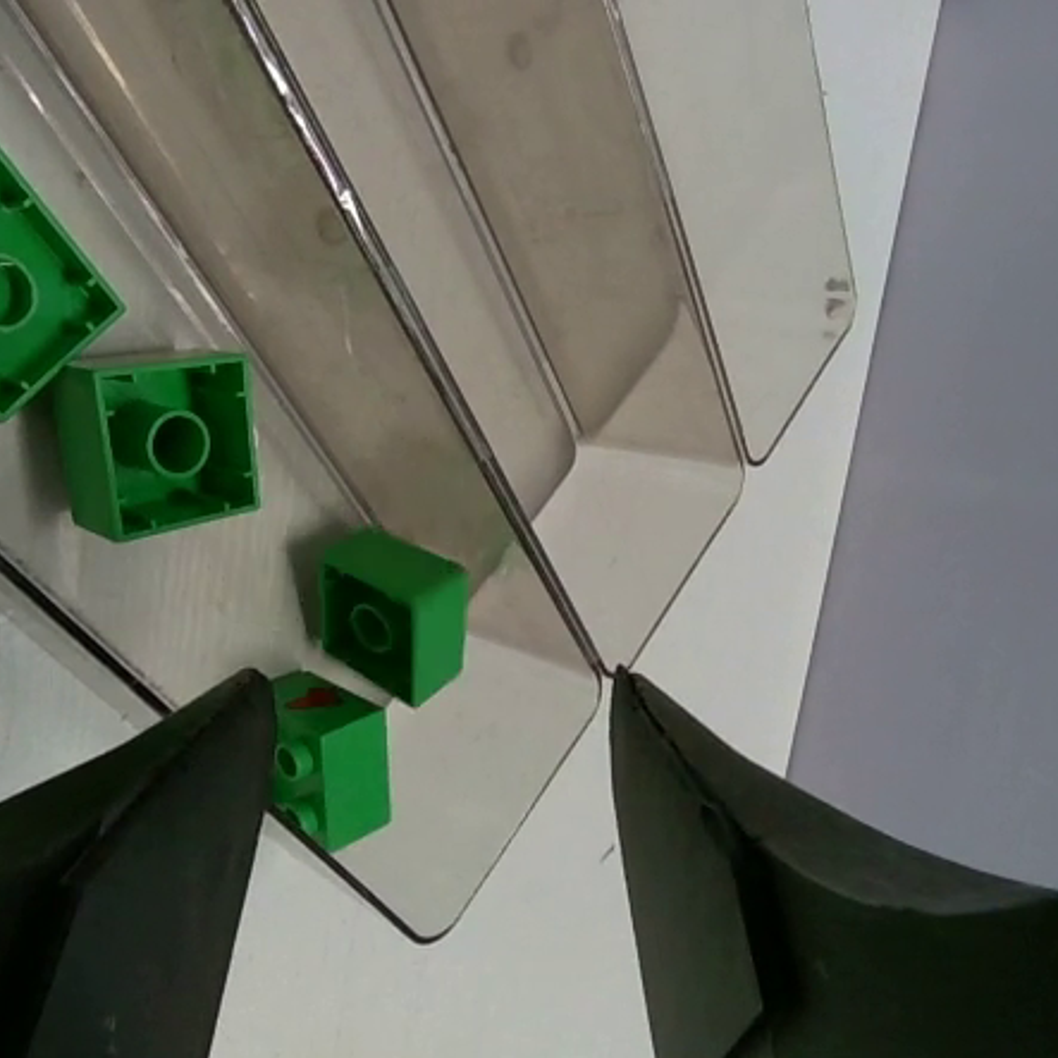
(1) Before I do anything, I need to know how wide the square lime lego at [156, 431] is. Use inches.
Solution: Somewhere near 1.4 inches.
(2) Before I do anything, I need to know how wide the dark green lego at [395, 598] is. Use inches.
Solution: Somewhere near 1.5 inches.
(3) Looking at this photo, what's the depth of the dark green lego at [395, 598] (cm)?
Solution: It's about 20.8 centimeters away.
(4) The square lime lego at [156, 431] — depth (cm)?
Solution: 18.2 centimeters or so.
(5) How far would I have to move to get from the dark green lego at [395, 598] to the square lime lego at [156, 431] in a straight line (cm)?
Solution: Just about 6.1 centimeters.
